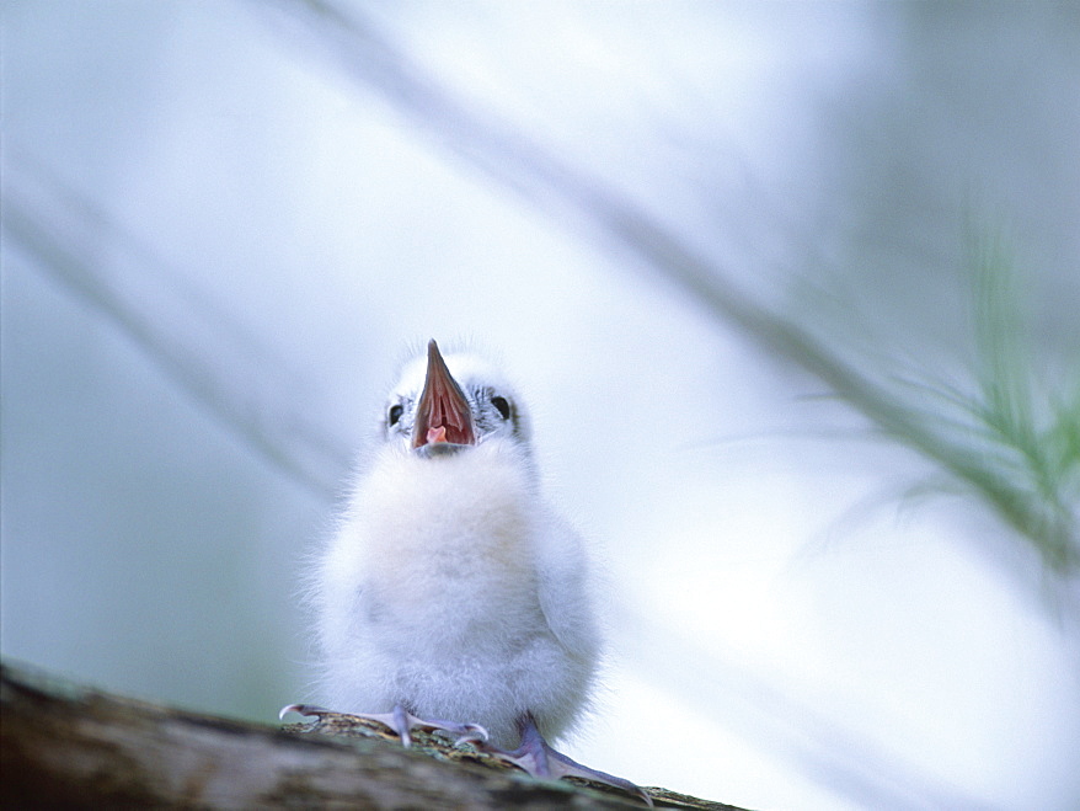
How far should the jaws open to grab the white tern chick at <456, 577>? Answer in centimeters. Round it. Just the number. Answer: 6
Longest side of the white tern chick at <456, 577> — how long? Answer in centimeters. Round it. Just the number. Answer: 9
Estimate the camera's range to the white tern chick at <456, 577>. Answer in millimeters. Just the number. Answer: 398
